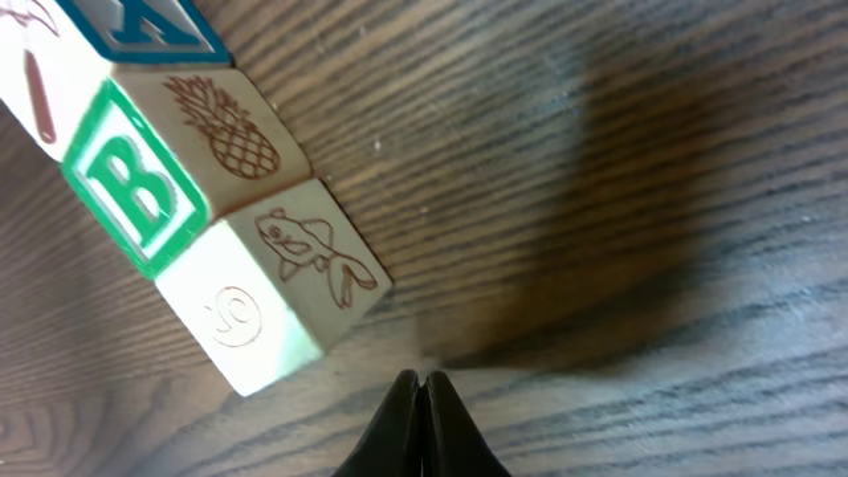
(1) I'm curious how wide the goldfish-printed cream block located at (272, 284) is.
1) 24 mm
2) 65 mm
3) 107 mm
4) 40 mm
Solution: 4
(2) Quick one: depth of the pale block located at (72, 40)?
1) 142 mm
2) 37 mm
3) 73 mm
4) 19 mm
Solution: 3
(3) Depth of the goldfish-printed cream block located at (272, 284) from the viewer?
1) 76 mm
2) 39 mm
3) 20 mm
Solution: 1
